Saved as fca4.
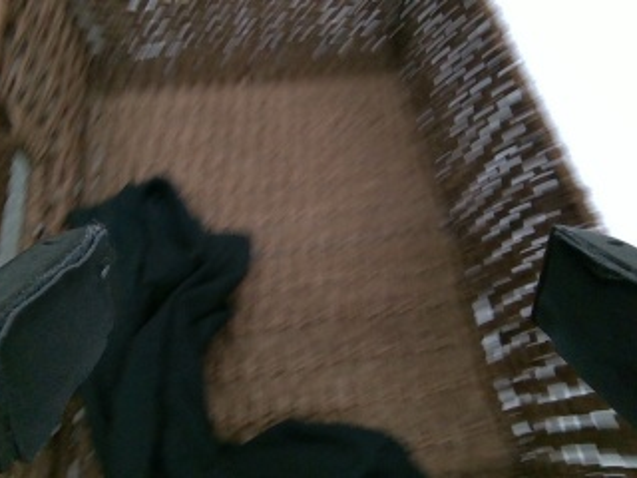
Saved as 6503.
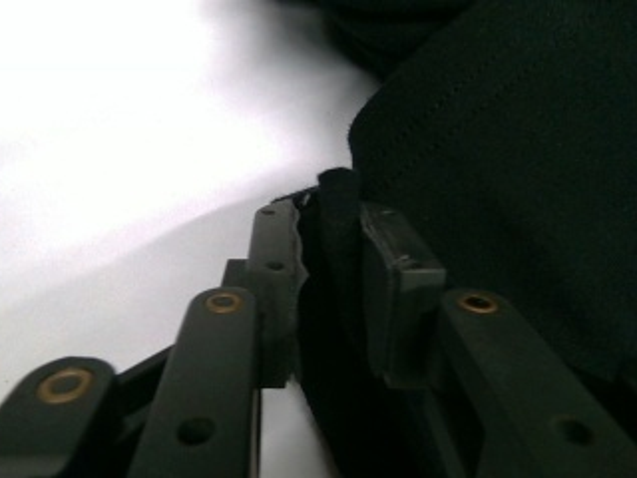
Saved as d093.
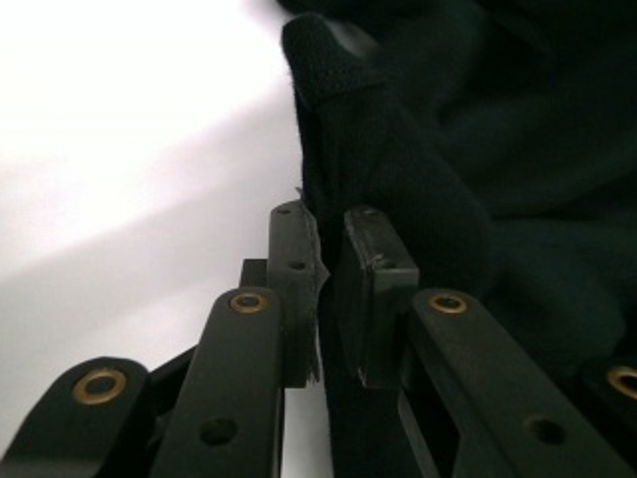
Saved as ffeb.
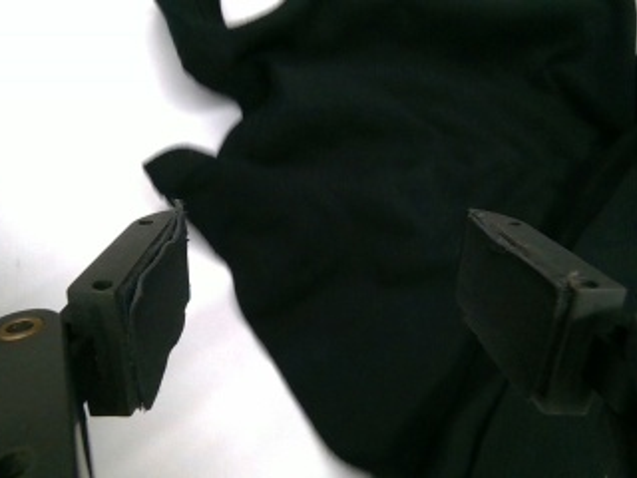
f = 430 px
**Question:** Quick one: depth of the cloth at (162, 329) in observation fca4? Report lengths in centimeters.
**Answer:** approx. 19.7 centimeters

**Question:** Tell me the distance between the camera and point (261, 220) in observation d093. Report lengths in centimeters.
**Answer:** approx. 18.4 centimeters

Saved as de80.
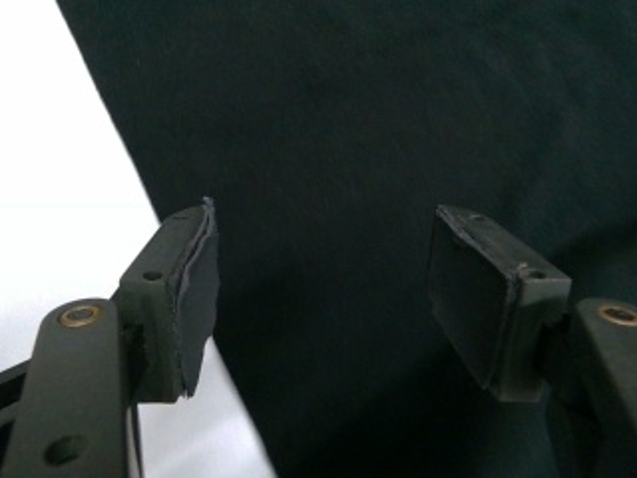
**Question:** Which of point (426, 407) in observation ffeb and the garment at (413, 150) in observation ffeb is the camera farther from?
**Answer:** the garment at (413, 150) in observation ffeb

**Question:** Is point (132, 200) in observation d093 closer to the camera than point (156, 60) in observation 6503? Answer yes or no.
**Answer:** no

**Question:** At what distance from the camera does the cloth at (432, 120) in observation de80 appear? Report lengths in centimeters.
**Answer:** approx. 17.2 centimeters

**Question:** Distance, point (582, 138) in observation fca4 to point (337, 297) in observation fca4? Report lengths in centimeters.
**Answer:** approx. 26.0 centimeters

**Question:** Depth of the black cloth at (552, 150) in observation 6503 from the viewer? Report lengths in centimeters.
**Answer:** approx. 11.4 centimeters

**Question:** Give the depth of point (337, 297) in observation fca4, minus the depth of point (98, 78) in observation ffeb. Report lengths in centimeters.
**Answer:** 4.9 centimeters

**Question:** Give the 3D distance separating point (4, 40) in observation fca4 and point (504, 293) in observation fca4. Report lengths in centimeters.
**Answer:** approx. 29.8 centimeters

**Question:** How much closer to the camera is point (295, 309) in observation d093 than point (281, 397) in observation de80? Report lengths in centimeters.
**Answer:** 5.2 centimeters

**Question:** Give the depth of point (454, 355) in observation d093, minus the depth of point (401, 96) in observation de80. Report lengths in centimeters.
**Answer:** -10.6 centimeters

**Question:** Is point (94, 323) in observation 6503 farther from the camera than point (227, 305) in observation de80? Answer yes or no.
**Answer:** no

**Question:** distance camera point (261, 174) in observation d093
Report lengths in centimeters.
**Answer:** approx. 18.8 centimeters

